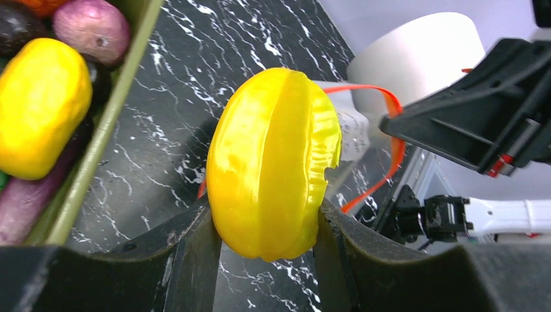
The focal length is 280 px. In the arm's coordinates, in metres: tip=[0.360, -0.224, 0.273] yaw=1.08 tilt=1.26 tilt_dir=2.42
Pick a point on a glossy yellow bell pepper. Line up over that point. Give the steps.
Glossy yellow bell pepper: pixel (274, 149)
Where the gripper would land: (266, 194)
Gap right in the image ≈ -0.022 m (measured parallel to the ground, though from here the point appears right of the landing spot)
Gap up in the image ≈ 0.010 m
Image right, in the arm's axes = (cos(yaw), sin(yaw)) = (cos(1.08), sin(1.08)) = (0.471, 0.882)
Image up, in the arm's axes = (-sin(yaw), cos(yaw)) = (-0.882, 0.471)
Move = gap right × image right + gap up × image up = -0.022 × (0.471, 0.882) + 0.010 × (-0.882, 0.471) = (-0.019, -0.015) m
Goal = tip + move = (0.360, -0.224) + (-0.019, -0.015) = (0.341, -0.239) m
Length of the move = √((-0.019)² + (-0.015)²) = 0.024 m
Lined up before moving (within 0.02 m)? 0.024 ≥ 0.02, so no
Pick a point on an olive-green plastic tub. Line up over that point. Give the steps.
Olive-green plastic tub: pixel (51, 236)
Where the gripper would land: (266, 194)
Gap right in the image ≈ -0.092 m
Gap up in the image ≈ -0.022 m
Image right, in the arm's axes = (cos(yaw), sin(yaw)) = (cos(1.08), sin(1.08)) = (0.471, 0.882)
Image up, in the arm's axes = (-sin(yaw), cos(yaw)) = (-0.882, 0.471)
Move = gap right × image right + gap up × image up = -0.092 × (0.471, 0.882) + (-0.022) × (-0.882, 0.471) = (-0.024, -0.092) m
Goal = tip + move = (0.360, -0.224) + (-0.024, -0.092) = (0.336, -0.316) m
Length of the move = √((-0.024)² + (-0.092)²) = 0.095 m
Lined up before moving (within 0.02 m)? 0.095 ≥ 0.02, so no
